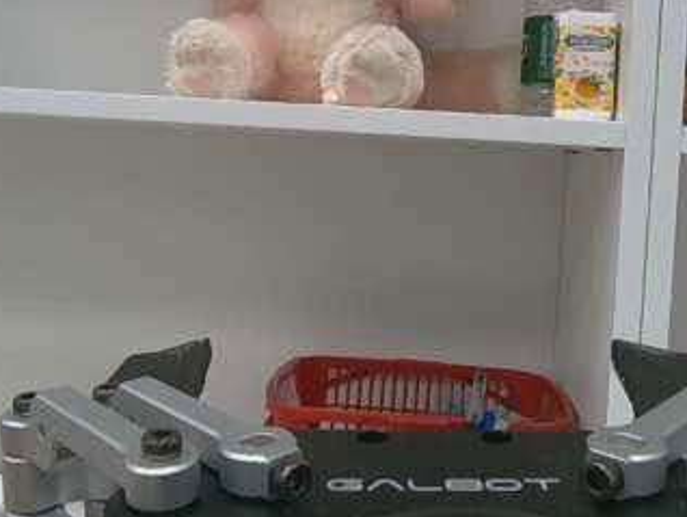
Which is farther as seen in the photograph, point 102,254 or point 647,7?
point 102,254

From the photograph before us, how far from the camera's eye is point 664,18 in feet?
1.809

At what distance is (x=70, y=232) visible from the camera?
2.797ft

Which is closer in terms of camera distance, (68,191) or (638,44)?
(638,44)

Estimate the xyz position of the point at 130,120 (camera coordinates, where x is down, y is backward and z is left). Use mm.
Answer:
(-99, -600, 151)

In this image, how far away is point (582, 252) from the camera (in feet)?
2.298

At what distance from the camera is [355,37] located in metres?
0.590

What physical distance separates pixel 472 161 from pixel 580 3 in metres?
0.204

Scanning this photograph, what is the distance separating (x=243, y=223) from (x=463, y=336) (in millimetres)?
240

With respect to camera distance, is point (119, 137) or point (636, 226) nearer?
point (636, 226)

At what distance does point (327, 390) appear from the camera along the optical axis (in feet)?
2.718

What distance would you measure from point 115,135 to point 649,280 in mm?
524

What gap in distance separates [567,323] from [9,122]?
0.573 meters

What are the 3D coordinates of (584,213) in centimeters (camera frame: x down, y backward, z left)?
(-3.8, -69.7, -20.1)

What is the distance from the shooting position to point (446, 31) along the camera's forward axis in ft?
2.557

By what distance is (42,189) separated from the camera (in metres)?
0.850

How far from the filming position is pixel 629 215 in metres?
0.568

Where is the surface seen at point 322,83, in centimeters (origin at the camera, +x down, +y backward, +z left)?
(-12.8, -60.8, 1.4)

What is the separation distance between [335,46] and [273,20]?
0.336 ft

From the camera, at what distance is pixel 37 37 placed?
835 mm

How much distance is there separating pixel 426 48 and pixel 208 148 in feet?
0.766
